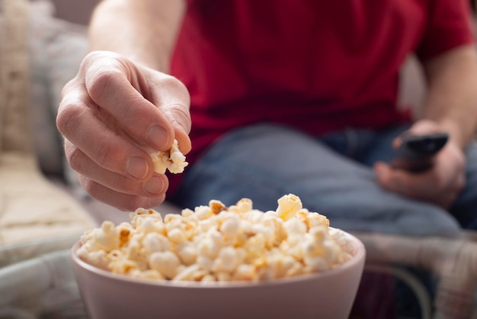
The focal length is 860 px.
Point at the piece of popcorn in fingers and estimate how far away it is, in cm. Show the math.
Pixel: (169, 160)
Edge pixels: (152, 162), (184, 158)
Apparent size = √((184 − 152)² + (162 − 158)²) = 32 px
Actual size ≈ 2.2 cm
Depth = focal length × actual size ÷ apparent size = 860 × 2.2 ÷ 32 = 59.1 cm
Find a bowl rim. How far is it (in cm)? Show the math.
Pixel: (223, 285)
Edge pixels: (79, 266), (363, 264)
Apparent size = √((363 − 79)² + (266 − 264)²) = 284 px
Actual size ≈ 16.4 cm
Depth = focal length × actual size ÷ apparent size = 860 × 16.4 ÷ 284 = 49.7 cm
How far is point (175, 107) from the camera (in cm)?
63.6
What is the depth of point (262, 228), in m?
0.530
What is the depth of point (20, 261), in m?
0.695
